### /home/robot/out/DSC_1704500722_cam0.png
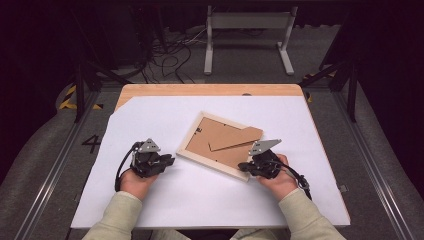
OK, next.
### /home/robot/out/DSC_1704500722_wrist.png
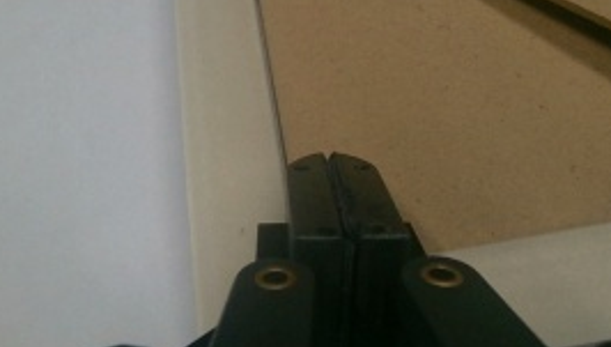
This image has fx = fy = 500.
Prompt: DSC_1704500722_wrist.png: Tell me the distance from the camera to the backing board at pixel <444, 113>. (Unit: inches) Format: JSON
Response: {"answer_in": 5.4}

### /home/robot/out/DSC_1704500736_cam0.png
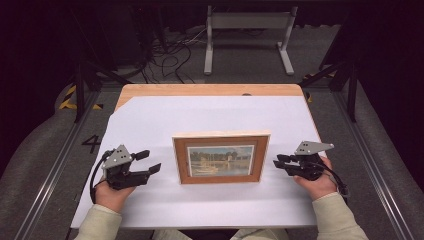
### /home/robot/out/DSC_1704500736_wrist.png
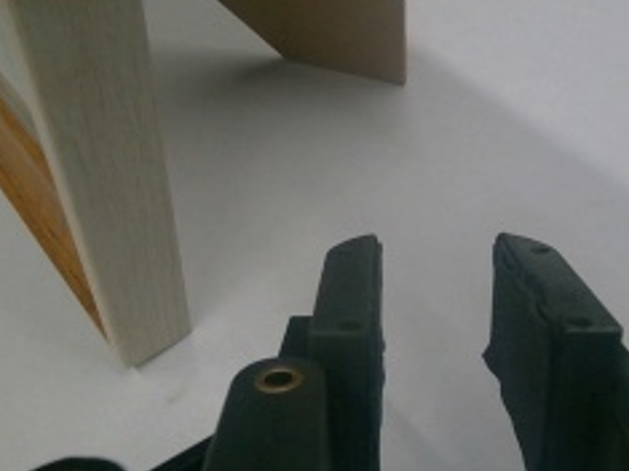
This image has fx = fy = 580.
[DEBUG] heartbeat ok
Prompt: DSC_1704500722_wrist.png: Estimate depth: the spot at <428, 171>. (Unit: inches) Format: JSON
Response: {"answer_in": 4.9}

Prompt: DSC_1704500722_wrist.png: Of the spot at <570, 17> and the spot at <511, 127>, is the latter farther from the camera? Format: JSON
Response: {"answer": false}

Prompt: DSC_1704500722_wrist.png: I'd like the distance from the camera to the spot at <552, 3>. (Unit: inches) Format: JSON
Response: {"answer_in": 6.4}

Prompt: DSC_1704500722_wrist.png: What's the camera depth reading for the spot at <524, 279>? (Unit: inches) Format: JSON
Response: {"answer_in": 4.0}

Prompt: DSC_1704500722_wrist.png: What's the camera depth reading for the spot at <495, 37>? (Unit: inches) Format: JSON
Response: {"answer_in": 6.1}

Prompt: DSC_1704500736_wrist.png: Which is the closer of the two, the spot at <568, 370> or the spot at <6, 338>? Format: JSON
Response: {"answer": "spot at <568, 370>"}

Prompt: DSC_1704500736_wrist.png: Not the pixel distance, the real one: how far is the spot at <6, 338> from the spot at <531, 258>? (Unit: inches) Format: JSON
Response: {"answer_in": 5.5}

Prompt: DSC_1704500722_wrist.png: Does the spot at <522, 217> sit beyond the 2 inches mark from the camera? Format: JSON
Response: {"answer": true}

